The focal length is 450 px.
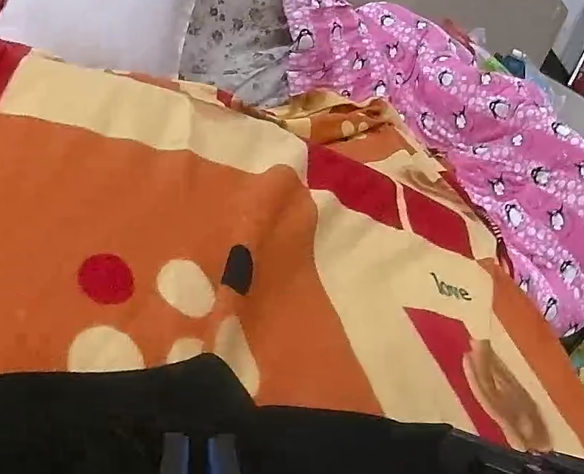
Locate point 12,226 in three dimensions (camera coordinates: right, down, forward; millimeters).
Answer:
(-132, -10, 188)

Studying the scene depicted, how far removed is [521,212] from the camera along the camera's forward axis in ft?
3.112

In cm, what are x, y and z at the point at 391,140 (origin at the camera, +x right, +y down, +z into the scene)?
(19.7, -19.0, 85.5)

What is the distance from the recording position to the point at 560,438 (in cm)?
32.5

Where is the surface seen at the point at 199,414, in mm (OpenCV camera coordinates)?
(-28, 55, 130)

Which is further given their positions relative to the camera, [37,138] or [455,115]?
[455,115]

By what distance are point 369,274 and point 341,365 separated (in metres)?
0.131

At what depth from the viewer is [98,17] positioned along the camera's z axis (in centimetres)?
70.3

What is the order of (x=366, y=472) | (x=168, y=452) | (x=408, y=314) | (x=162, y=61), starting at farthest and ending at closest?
(x=162, y=61) → (x=408, y=314) → (x=366, y=472) → (x=168, y=452)

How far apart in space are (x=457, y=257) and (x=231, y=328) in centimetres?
36.8

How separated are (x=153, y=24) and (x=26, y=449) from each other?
84.7 cm

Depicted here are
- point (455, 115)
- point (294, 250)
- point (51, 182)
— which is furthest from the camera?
point (455, 115)

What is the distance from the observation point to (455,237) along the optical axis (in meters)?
0.517

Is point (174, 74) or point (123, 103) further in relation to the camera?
point (174, 74)

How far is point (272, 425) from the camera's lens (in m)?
0.140

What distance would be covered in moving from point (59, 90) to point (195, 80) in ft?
2.286

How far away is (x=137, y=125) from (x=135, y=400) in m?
0.225

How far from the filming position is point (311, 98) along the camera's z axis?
2.908ft

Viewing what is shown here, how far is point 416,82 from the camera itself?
125.1 cm

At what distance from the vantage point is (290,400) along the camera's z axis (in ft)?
0.637

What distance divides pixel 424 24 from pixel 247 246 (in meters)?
1.352

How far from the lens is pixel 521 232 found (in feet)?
3.019
